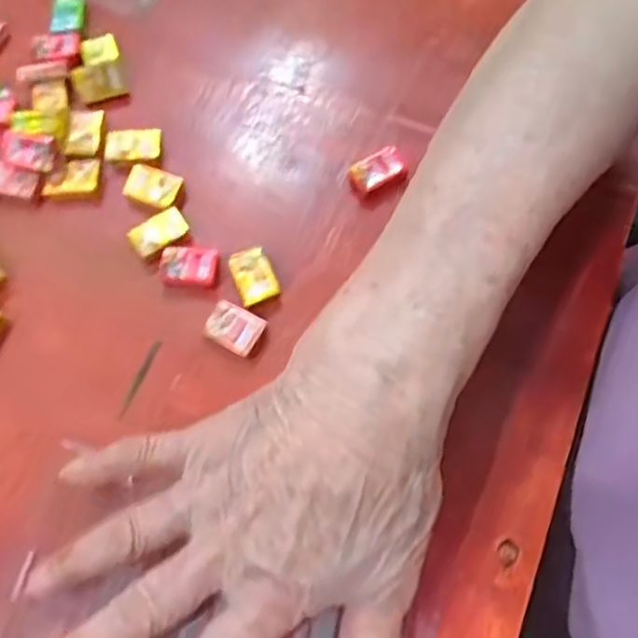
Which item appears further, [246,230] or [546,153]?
[246,230]

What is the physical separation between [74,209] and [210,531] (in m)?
0.172

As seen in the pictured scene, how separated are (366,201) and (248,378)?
0.101 metres

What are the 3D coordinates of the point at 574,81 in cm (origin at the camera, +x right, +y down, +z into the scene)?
(8.7, -8.1, 22.4)

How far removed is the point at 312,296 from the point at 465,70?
14.2 cm

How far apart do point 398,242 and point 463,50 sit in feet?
0.546

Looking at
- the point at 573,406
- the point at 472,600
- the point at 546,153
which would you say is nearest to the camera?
the point at 546,153

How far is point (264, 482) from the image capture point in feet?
0.722

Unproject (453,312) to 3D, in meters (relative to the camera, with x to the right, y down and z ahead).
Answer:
(0.044, -0.002, 0.215)

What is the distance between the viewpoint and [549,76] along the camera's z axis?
22.7 centimetres

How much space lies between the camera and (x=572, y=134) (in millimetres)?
224

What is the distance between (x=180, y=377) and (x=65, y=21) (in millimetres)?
209

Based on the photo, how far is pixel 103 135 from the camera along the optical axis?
32.2cm

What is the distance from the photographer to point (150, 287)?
0.299 m

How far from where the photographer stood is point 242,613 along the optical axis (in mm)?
226

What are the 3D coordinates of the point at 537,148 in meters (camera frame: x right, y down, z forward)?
(0.075, -0.059, 0.225)

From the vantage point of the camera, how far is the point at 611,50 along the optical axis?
221 mm

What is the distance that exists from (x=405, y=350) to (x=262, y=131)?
6.97 inches

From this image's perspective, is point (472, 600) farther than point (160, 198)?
No

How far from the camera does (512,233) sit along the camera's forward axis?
8.84 inches

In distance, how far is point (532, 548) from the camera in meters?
0.261

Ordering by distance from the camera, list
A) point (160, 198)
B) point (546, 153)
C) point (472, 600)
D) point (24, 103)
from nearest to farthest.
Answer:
point (546, 153), point (472, 600), point (160, 198), point (24, 103)

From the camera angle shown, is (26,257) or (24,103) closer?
(26,257)
